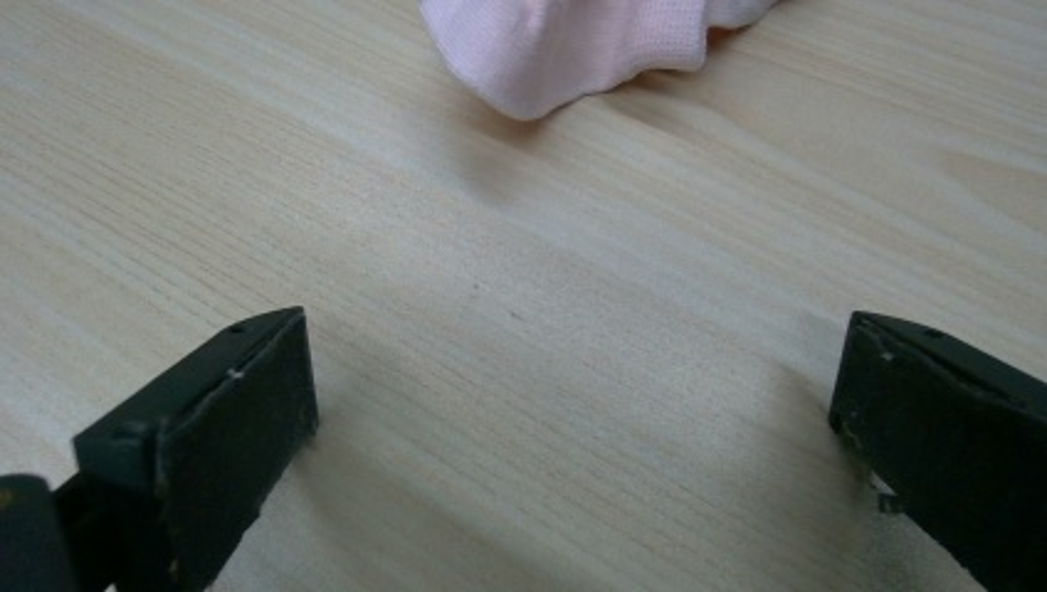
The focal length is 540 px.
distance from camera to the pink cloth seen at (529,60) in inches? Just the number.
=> 4.1
